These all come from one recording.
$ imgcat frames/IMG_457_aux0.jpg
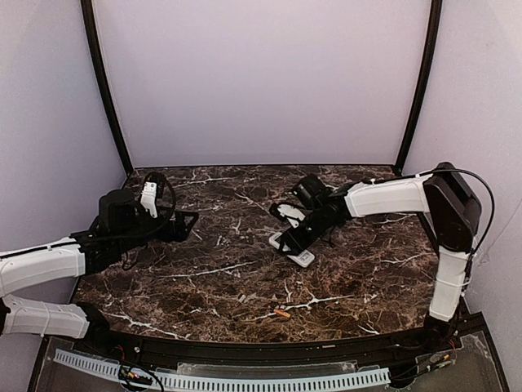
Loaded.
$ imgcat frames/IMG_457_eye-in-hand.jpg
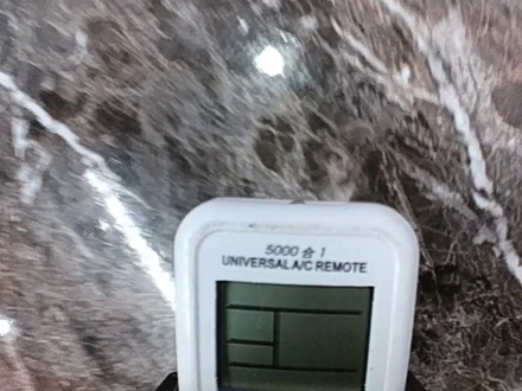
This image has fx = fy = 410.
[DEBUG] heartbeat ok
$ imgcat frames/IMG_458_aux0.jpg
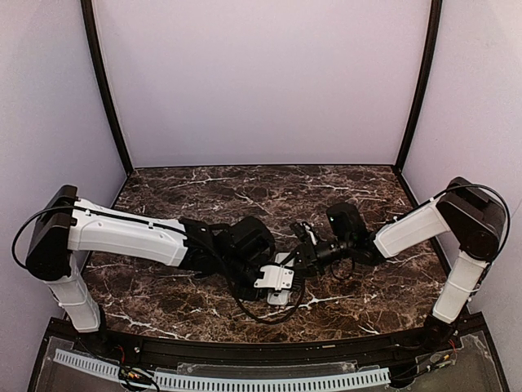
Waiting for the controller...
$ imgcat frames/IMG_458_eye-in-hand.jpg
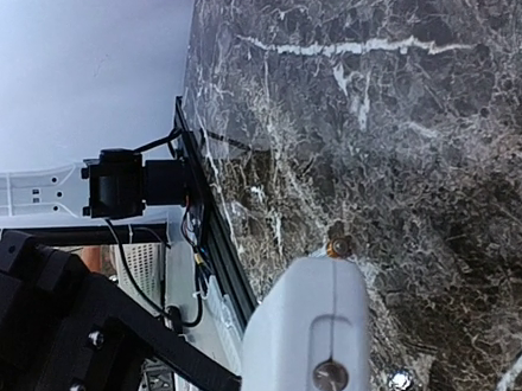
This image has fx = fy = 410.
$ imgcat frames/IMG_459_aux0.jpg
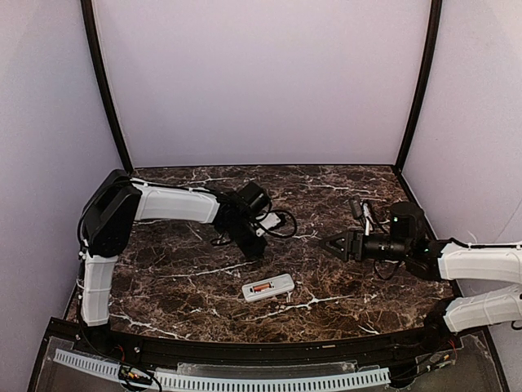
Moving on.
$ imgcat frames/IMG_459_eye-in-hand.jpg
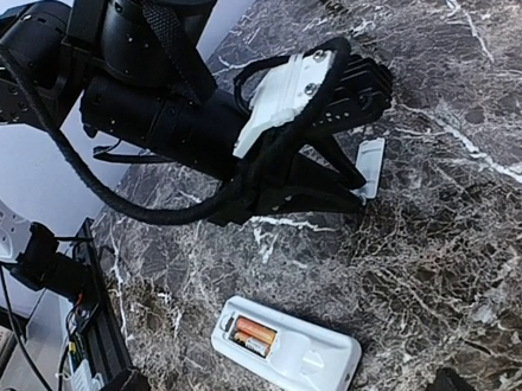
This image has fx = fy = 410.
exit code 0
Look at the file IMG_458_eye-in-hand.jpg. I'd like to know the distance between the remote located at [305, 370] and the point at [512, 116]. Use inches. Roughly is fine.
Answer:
4
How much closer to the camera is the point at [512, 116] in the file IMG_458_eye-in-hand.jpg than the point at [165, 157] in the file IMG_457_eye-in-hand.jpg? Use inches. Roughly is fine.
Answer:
2
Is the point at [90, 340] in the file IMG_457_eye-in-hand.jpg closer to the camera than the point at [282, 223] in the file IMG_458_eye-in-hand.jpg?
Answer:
Yes.
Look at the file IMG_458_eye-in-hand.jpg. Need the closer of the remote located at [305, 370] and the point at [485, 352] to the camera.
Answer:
remote located at [305, 370]
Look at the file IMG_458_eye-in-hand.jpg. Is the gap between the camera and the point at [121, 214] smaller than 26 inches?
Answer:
Yes.
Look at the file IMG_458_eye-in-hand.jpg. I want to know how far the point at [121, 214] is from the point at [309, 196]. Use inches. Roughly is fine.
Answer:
13
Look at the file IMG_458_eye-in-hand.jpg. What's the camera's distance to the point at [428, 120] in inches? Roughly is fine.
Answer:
6
